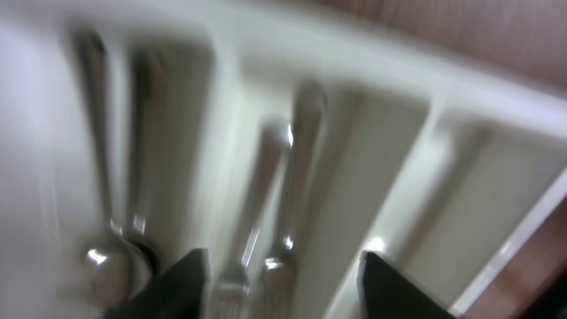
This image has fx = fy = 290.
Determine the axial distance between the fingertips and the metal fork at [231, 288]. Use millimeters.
104 millimeters

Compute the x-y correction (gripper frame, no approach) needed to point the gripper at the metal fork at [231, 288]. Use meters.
left by 0.043 meters / down by 0.131 meters

